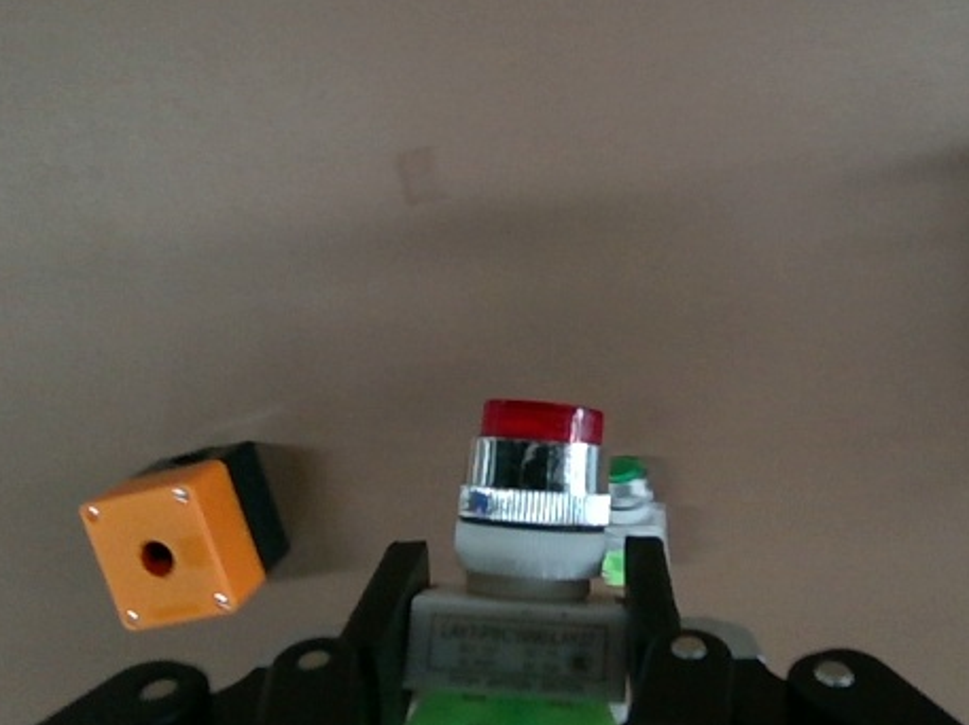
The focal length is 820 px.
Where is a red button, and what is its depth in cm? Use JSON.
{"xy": [533, 503], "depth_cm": 14.6}
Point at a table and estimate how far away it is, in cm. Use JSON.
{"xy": [571, 77], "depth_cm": 42.2}
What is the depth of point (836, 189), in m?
0.413
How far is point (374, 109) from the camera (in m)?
0.441
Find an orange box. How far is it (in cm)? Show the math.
Location: (174, 535)
Opposite edges: (163, 464), (214, 615)
Size in pixels = √((214 - 163)² + (615 - 464)²) = 159 px
Real size ≈ 8.9 cm
Depth = focal length × real size / size in pixels = 820 × 8.9 / 159 = 45.9 cm
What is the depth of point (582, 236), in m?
0.437
